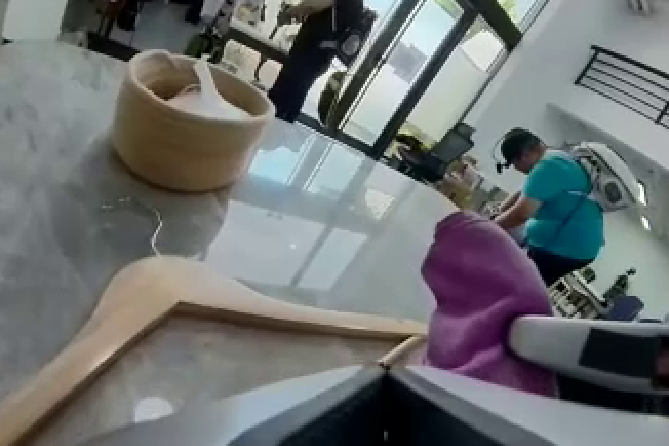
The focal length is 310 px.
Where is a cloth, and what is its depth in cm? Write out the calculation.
Position in the image: (479, 278)
Endpoints: (437, 307), (548, 301)
Size in pixels = sqrt((548 - 437)^2 + (307 - 301)^2) = 111 px
True size ≈ 6.8 cm
Distance from the camera = focal length * true size / size in pixels = 310 * 6.8 / 111 = 19.0 cm
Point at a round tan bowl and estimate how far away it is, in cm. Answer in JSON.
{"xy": [179, 149], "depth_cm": 24.9}
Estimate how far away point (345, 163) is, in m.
0.716
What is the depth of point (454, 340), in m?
0.175
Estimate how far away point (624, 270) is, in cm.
517.6
